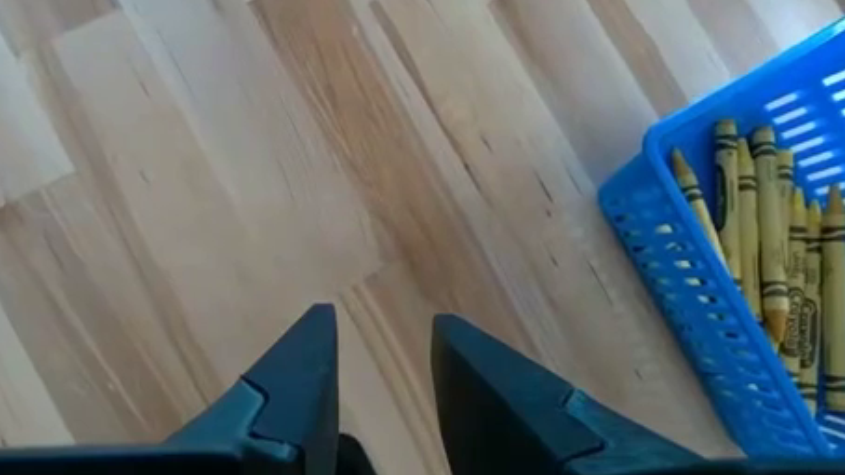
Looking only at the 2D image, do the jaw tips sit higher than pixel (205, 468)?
Yes.

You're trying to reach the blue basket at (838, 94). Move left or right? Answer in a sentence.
To center on the blue basket at (838, 94), the arm must translate right.

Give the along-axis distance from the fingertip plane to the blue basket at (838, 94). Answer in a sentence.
Measured along the approach axis, the fingertips are short of the blue basket at (838, 94) by 14.4 centimeters.

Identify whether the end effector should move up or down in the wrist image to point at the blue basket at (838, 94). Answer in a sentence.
In my own camera frame, to point at the blue basket at (838, 94) I have to go up.

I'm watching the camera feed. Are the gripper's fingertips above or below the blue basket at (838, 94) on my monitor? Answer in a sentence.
The gripper's fingertips appear below the blue basket at (838, 94) in the photo.

